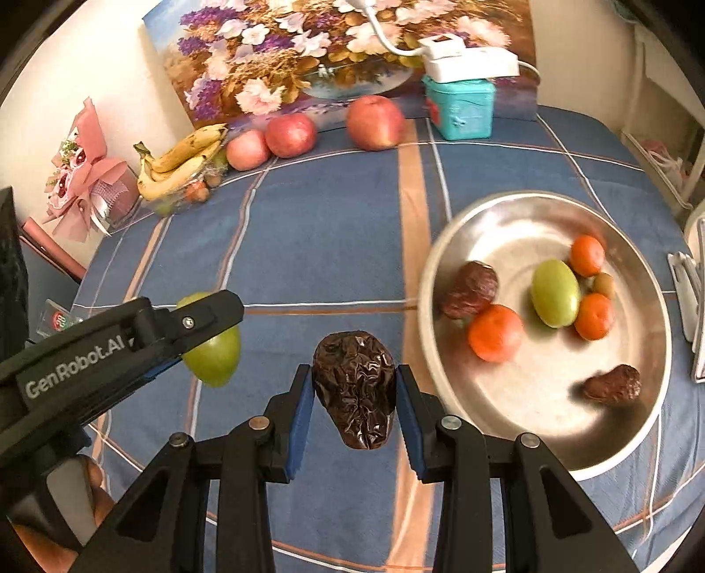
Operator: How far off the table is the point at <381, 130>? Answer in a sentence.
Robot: Its height is 32 mm.
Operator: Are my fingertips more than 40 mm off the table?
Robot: Yes.
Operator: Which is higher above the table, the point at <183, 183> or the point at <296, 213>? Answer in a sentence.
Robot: It's the point at <183, 183>.
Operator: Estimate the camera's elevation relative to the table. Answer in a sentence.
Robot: The camera is at 197 mm.
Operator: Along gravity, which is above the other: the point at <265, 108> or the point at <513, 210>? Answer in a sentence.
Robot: The point at <265, 108> is higher.
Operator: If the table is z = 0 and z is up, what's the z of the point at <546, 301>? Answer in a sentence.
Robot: Its height is 26 mm.
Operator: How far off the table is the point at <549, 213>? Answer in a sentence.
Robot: It's 18 mm up.
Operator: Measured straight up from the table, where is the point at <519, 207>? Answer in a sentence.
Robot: Its height is 21 mm.
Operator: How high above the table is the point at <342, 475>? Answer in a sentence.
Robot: Its height is 0 mm.
